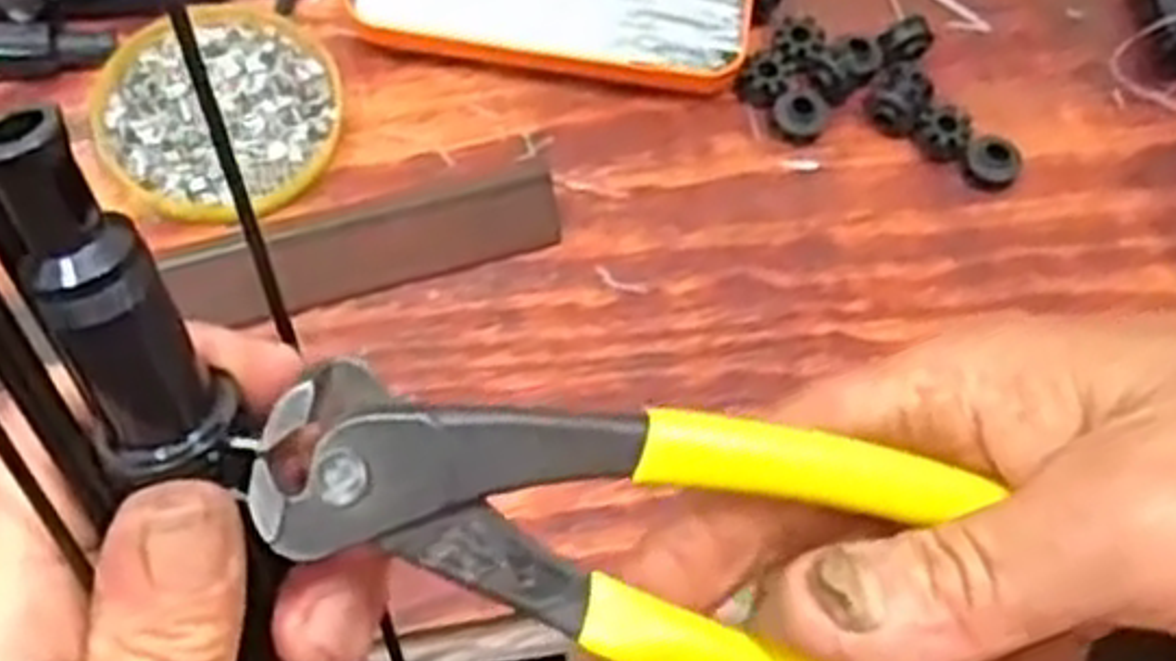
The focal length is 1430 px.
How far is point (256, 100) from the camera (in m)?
0.50
